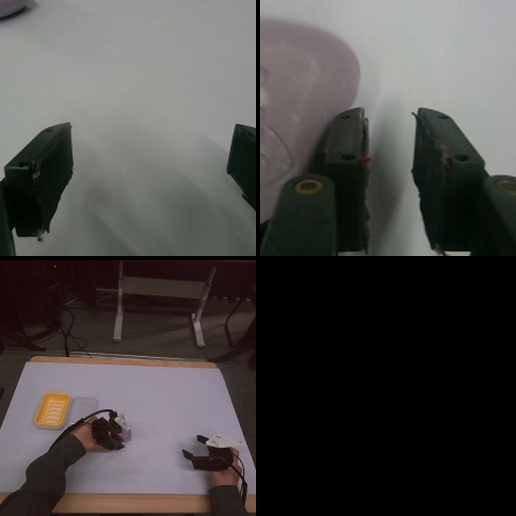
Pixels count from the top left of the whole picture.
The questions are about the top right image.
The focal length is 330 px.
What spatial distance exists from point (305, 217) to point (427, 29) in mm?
99

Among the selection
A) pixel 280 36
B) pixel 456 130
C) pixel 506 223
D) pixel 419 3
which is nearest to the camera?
pixel 506 223

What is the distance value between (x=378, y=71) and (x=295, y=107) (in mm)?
41

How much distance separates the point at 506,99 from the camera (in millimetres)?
136

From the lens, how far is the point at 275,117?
10.2 centimetres

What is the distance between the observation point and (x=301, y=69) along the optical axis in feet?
0.348

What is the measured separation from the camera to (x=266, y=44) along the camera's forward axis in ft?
0.361

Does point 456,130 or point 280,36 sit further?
point 280,36

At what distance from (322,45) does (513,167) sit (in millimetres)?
89

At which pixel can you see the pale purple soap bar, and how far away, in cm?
(268,118), 10.1 cm

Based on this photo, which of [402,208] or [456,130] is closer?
[456,130]

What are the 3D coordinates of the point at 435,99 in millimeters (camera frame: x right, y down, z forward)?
(19, -11, 132)

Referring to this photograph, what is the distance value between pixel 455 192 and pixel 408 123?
0.181 feet

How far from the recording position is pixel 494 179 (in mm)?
77

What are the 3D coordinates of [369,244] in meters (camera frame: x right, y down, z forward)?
(-0.007, 0.044, 0.121)

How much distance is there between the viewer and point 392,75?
0.131 meters

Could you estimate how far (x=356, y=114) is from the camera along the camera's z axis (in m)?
0.103

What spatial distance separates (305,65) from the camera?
0.107 meters
